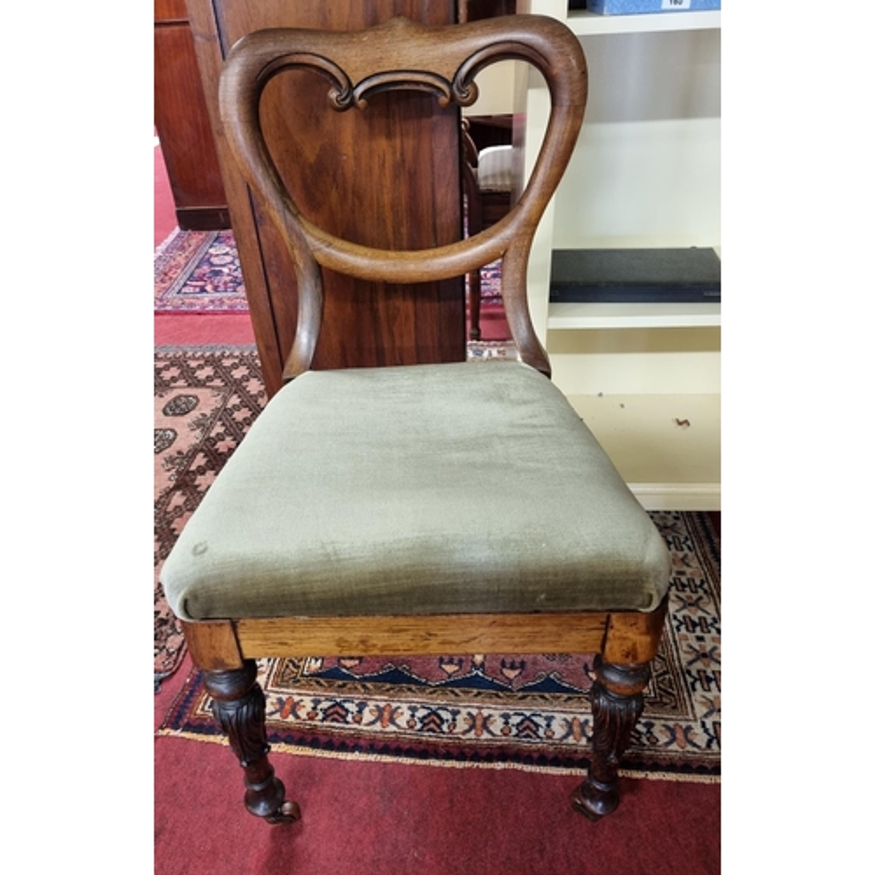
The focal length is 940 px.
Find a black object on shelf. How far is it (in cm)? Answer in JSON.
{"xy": [636, 275], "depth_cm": 145.6}
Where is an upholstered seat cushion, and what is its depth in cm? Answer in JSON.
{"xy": [417, 503], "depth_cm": 92.8}
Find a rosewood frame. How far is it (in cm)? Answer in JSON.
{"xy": [308, 254], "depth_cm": 117.3}
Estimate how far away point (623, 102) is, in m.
1.50
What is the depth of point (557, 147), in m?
1.11
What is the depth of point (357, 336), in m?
1.41
